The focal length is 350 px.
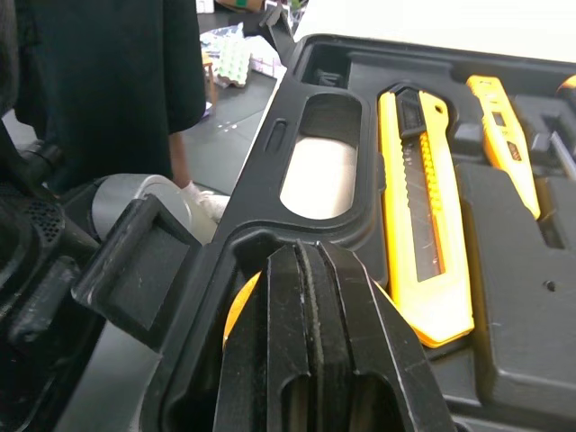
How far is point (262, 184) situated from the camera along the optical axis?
0.123 metres

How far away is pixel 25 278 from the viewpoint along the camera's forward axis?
0.176 meters

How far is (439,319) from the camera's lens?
99 millimetres

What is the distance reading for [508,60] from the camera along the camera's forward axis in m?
0.191

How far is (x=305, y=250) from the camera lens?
0.269ft

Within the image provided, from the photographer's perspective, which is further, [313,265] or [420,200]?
[420,200]

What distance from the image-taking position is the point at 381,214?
0.125m

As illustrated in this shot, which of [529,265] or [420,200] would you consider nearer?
[529,265]

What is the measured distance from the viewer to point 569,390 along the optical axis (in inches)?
3.30

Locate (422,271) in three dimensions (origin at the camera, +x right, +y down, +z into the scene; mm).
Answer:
(43, 17, 111)

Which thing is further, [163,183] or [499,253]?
[163,183]

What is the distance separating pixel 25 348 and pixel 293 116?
18.0 cm

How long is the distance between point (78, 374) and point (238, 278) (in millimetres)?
177

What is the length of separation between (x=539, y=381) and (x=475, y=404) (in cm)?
1.6

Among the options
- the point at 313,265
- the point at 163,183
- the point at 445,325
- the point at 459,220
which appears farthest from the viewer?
the point at 163,183

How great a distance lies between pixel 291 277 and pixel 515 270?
0.078 metres

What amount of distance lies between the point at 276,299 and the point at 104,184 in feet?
1.059

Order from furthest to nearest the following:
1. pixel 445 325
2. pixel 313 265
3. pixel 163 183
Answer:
pixel 163 183 → pixel 445 325 → pixel 313 265

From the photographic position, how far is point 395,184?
0.134 meters

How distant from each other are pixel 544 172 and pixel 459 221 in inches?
2.57

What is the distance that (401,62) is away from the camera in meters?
0.195

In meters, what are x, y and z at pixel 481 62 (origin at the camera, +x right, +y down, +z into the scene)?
(0.109, -0.087, 0.192)

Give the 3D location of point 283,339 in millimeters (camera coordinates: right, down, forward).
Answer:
(0, 21, 60)
